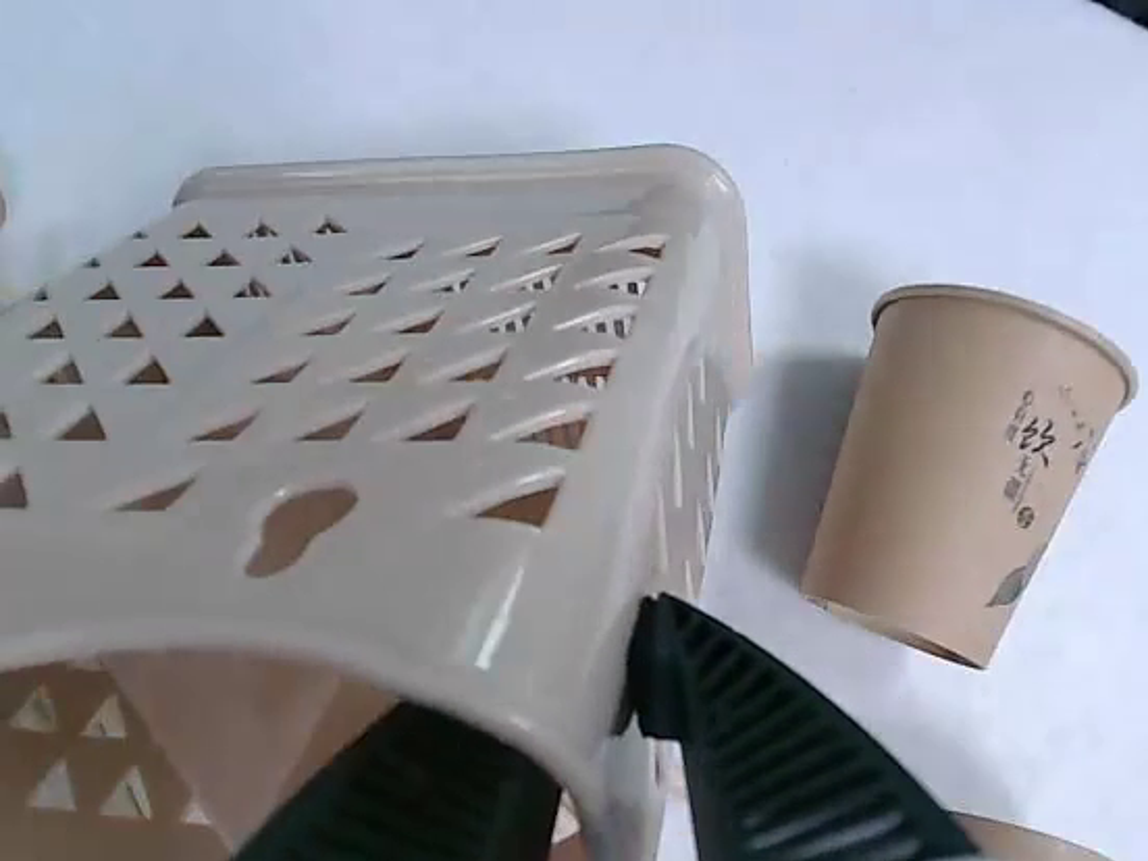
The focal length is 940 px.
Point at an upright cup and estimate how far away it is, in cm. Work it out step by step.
Location: (970, 477)
Edge pixels: (851, 417), (1062, 515)
Apparent span = sqrt((1062 - 851)^2 + (515 - 417)^2) = 233 px
Physical span: about 6.0 cm
Distance = focal length * physical span / apparent span = 940 * 6.0 / 233 = 24.2 cm
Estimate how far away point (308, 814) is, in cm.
8.8
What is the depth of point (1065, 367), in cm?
23.8
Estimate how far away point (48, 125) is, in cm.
30.9
